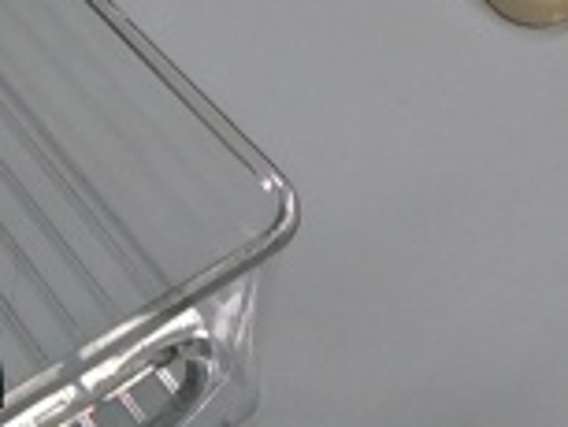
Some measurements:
1. Can you tell how far the point at [42, 24] is from the camera? Report lengths in cm. Round it. Just the number.
26
2. Give the 3D distance separating the point at [116, 105] and the point at [373, 176]. Report lengths in cm. Round it. Just the number.
8
3. Between the point at [42, 24] and the point at [413, 202], how far is it? Report lengths in cm. Round it. Just the number.
13
4. depth from camera for the point at [373, 176]
Report lengths in cm. Round it. Just the number.
23
5. Tell me the distance between the point at [24, 12] and the point at [79, 150]. Report lengths in cm. Round it. Just the number.
6
6. Between the point at [235, 291] and the point at [116, 105], which is nearer the lens?
point at [235, 291]
